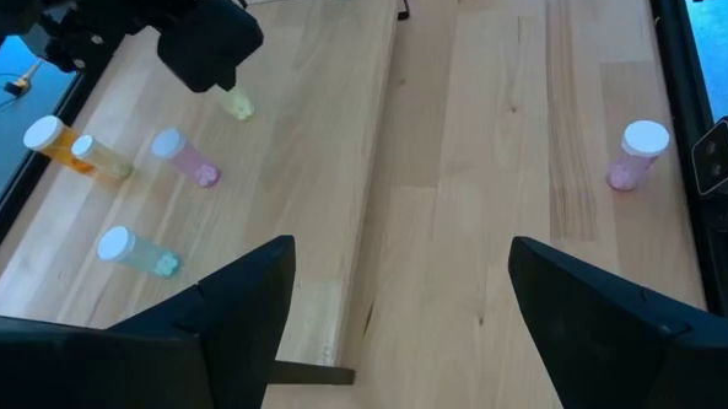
If a line-scan sensor read this frame column by column starting from the right edge, which would it capture first, the pink bottle seen at (171,146) or the white cap seen at (646,136)? Format: JSON
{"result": "the white cap"}

A hand sweeping in sideways from the right side of the frame would come level with which one first, the white cap seen at (646,136) or the pink bottle seen at (171,146)? Format: JSON
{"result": "the white cap"}

